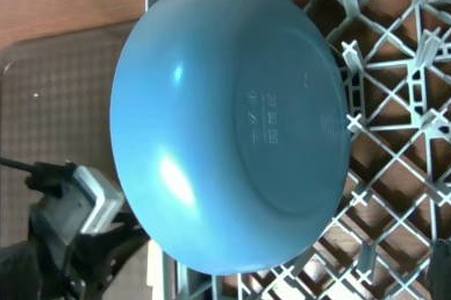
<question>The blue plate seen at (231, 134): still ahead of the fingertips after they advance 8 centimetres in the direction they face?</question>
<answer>yep</answer>
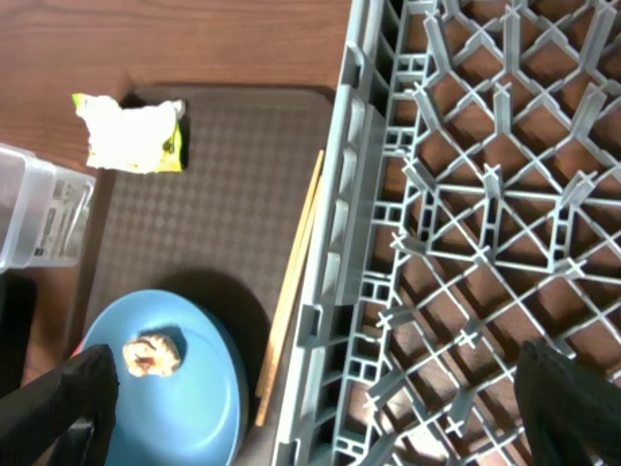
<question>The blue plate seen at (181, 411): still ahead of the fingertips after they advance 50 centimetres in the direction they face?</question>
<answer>nope</answer>
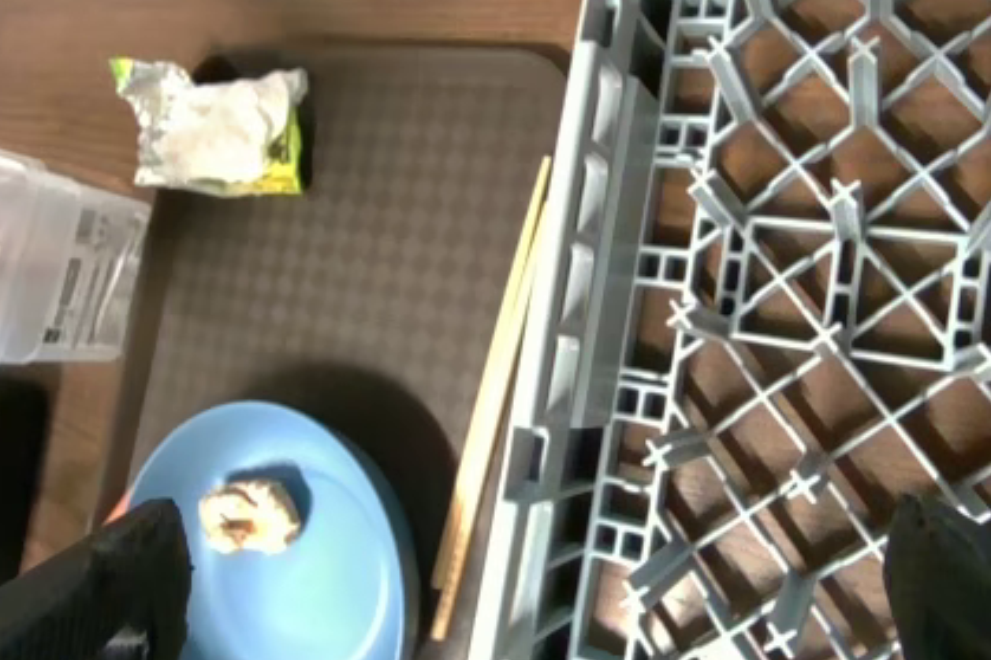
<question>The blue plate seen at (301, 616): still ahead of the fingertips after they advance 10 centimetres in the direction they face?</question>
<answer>yep</answer>
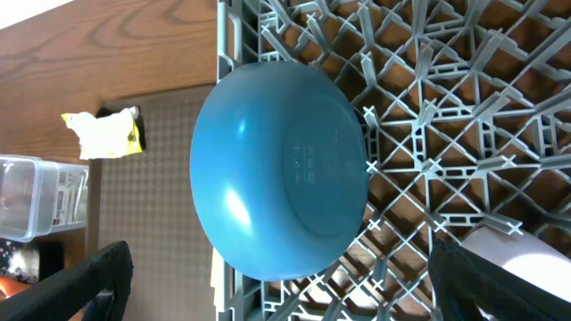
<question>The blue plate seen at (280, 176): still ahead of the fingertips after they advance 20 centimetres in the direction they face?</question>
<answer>nope</answer>
